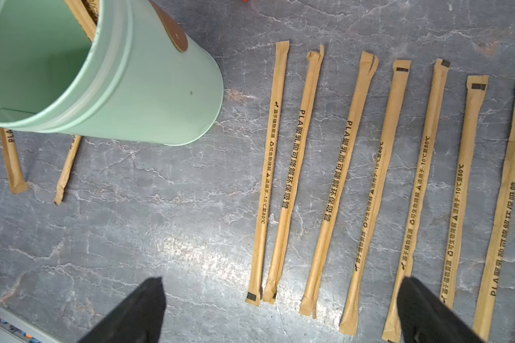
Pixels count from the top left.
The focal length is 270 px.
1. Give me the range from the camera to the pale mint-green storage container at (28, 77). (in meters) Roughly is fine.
0.18m
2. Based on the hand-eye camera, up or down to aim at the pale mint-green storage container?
up
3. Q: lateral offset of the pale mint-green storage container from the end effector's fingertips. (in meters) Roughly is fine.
0.16m to the left
